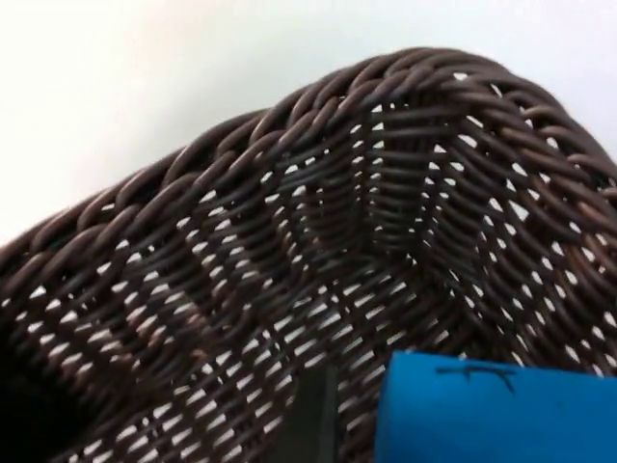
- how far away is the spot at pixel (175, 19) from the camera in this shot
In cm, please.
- 42.8 centimeters
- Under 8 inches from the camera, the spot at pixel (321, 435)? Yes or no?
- yes
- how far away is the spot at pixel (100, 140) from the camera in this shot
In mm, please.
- 397 millimeters
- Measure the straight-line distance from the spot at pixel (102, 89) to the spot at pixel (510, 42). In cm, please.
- 27.8 centimeters
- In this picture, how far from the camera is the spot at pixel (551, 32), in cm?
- 39.2 centimeters
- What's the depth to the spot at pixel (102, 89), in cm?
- 41.1 centimeters
